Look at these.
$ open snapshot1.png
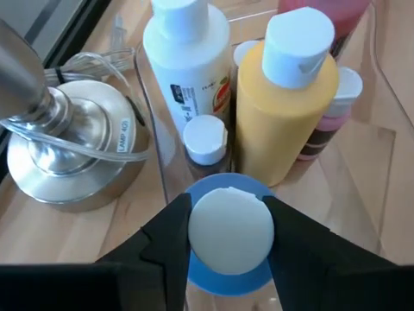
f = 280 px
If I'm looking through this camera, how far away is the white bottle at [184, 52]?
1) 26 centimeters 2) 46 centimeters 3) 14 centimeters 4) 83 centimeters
3
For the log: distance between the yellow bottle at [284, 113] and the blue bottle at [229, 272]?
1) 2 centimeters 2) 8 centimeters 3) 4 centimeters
2
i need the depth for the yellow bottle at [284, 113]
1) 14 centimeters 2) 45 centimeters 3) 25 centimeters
1
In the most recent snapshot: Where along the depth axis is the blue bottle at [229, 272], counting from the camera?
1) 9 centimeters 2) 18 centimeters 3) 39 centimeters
1
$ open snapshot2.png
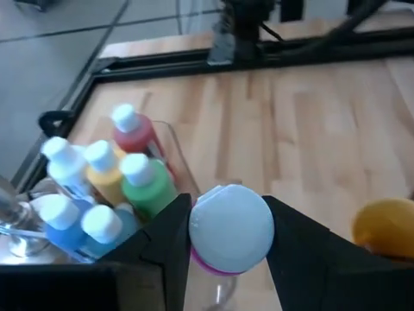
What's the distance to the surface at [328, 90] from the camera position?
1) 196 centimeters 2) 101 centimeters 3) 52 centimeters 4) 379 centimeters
3
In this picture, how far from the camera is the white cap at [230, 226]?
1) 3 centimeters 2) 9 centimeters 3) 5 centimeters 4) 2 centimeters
2
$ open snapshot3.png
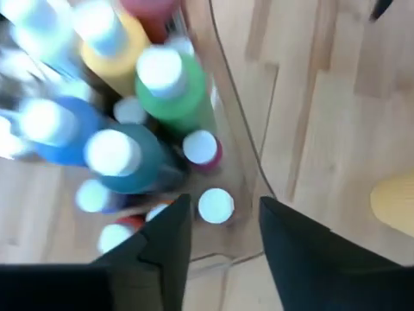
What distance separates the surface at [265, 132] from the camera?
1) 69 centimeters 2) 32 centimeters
2
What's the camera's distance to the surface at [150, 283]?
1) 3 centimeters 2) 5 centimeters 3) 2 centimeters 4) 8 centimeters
2
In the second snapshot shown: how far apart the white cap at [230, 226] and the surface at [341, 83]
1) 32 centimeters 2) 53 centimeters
2
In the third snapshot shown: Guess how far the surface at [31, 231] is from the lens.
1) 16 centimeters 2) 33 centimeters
2
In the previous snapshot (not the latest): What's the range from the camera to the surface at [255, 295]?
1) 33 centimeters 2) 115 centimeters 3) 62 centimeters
1
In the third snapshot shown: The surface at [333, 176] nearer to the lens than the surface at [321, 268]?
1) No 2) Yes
1
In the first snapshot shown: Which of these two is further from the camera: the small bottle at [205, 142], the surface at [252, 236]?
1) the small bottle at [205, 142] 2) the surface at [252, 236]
1
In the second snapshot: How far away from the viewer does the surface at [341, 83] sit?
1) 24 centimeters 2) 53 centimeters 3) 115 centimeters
2
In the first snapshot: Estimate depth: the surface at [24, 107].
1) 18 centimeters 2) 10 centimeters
1
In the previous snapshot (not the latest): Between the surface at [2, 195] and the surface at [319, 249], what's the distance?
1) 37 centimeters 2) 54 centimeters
1
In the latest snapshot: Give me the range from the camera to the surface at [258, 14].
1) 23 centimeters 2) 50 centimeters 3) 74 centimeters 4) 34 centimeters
4
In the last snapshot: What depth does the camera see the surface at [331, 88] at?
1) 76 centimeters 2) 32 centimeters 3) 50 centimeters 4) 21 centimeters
2
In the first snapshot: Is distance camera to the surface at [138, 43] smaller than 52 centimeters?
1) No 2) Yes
2
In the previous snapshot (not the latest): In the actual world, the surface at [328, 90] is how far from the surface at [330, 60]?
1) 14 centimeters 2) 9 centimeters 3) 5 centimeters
2
